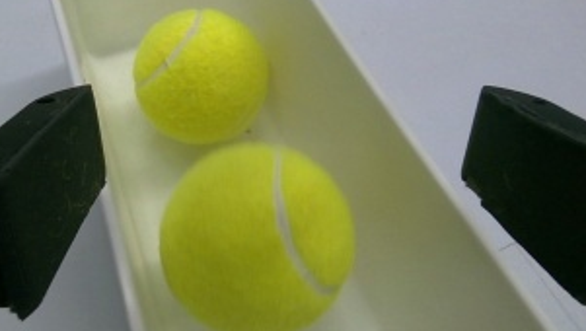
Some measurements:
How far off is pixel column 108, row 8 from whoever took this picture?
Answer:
23cm
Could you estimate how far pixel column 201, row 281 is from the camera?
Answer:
14cm
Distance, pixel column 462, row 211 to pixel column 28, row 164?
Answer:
11cm
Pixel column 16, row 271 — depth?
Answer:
6cm
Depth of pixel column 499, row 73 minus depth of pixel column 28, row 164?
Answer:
23cm
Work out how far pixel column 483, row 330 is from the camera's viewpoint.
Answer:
13cm
